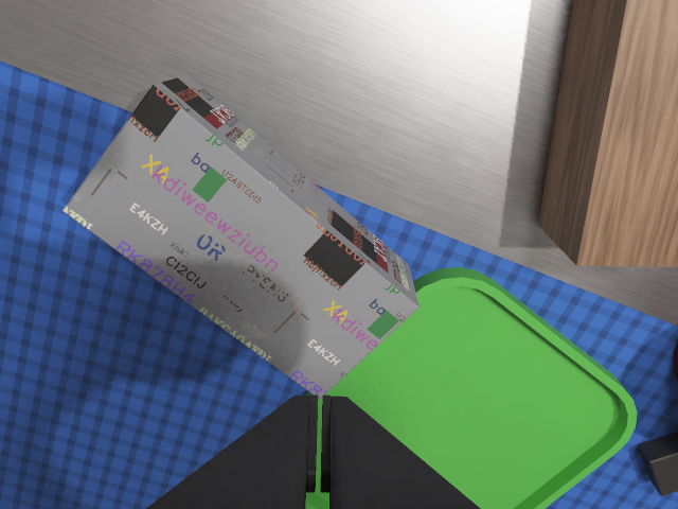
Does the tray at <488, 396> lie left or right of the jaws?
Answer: right
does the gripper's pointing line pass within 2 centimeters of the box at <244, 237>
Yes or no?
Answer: no
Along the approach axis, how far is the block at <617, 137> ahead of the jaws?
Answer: 11.0 centimeters
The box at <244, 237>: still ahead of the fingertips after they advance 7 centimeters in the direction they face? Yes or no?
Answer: yes
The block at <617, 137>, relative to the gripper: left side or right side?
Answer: right
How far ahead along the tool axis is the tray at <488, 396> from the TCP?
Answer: 14.9 centimeters
